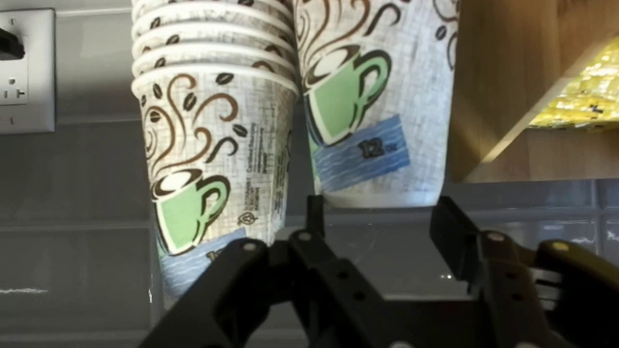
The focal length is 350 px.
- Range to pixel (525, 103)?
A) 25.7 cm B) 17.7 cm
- B)
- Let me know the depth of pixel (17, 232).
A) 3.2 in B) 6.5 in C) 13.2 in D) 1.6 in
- C)
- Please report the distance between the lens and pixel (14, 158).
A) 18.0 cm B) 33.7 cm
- B)
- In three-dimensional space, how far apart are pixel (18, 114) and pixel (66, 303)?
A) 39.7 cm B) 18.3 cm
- B)
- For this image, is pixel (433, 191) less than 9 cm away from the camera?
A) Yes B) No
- B)
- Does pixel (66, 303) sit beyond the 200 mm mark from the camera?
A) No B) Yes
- B)
